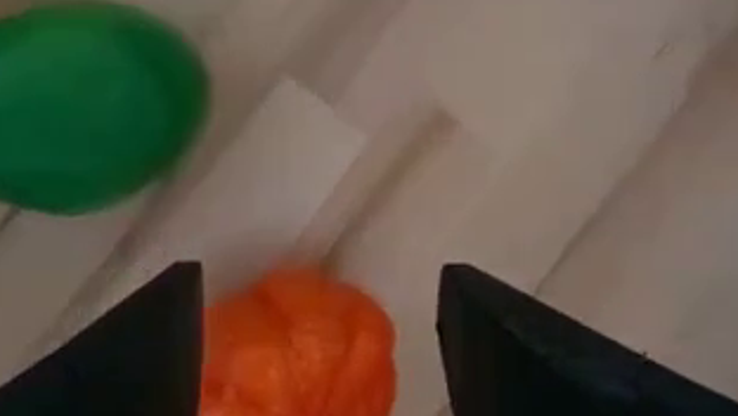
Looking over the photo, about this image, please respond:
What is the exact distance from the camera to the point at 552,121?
309mm

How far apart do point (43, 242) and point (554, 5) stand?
211 millimetres

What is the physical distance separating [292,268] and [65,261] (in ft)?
0.279

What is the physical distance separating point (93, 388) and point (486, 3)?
0.253 metres

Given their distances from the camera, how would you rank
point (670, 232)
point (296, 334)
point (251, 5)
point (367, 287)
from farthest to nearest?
1. point (670, 232)
2. point (367, 287)
3. point (251, 5)
4. point (296, 334)

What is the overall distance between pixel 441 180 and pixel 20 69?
0.162 meters

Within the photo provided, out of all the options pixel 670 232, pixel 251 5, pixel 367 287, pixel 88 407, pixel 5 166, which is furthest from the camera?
pixel 670 232

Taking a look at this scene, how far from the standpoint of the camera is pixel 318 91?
282 millimetres

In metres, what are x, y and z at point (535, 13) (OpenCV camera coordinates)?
(0.062, -0.074, 0.298)

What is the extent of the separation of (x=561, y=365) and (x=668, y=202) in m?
0.272

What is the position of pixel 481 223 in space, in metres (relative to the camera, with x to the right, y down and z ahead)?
(0.043, 0.006, 0.311)

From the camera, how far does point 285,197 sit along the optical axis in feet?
0.943

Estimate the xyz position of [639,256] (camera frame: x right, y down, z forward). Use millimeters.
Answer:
(109, 19, 333)

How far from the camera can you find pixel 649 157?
324mm

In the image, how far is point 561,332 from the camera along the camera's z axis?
87mm

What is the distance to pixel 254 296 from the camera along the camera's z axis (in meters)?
0.262

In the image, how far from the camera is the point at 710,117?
0.327 metres

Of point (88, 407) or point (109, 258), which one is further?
point (109, 258)

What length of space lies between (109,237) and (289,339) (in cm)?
8.1

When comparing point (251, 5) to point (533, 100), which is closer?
point (251, 5)

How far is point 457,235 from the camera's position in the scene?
1.015 ft

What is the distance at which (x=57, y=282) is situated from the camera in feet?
0.891

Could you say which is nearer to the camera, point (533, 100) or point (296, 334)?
point (296, 334)
